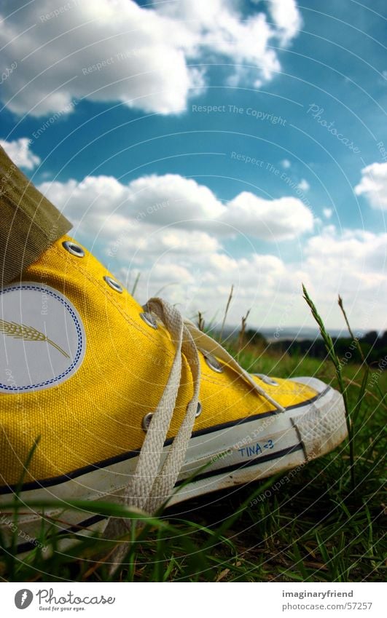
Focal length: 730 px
Is the white shoelace at pixel <151, 451> nearer to the camera than the white rubber toe cap, or the other way round?
The white shoelace
